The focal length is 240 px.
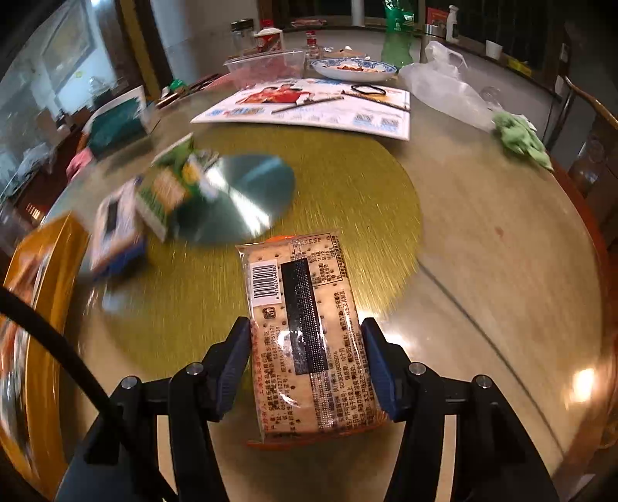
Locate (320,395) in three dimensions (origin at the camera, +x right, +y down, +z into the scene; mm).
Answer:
(6, 57, 90)

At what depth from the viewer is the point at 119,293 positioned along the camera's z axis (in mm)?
158

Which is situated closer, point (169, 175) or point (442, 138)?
point (169, 175)

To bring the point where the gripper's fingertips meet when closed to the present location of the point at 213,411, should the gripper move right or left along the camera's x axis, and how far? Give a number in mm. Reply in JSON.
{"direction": "left", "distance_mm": 31}

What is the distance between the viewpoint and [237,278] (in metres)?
0.156

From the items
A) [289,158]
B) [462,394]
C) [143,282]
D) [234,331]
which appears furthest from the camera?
[289,158]

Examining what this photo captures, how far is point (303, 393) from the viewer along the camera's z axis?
3.56 inches

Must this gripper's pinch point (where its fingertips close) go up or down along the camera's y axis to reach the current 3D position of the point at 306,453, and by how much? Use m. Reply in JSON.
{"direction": "down", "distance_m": 0.080}

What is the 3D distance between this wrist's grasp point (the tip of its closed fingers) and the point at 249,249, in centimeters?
5.5

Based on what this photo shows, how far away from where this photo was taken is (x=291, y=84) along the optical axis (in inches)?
13.66

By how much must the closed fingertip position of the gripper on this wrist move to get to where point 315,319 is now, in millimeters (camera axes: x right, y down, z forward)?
(3, -9, -21)

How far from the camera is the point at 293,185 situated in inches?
7.62

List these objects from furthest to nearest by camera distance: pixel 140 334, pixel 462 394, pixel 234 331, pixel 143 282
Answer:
pixel 143 282, pixel 140 334, pixel 234 331, pixel 462 394

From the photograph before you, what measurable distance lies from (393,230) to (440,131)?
22.3 centimetres

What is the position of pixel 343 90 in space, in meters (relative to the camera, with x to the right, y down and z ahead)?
(0.059, -0.270, 0.304)

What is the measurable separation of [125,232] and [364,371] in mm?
195

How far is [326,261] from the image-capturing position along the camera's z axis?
12.5 centimetres

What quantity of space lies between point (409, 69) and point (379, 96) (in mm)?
129

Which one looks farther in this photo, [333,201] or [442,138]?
[442,138]

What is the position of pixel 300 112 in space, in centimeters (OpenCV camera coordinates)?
(-0.7, -19.3, 26.7)

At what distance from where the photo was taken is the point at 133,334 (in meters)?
0.139

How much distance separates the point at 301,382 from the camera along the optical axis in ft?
0.305

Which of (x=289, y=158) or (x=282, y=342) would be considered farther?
(x=289, y=158)

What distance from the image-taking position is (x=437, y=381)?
66 mm

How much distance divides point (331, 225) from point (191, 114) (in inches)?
16.93

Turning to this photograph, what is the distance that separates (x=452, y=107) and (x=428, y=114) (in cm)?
4.3

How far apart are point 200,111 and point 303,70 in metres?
0.222
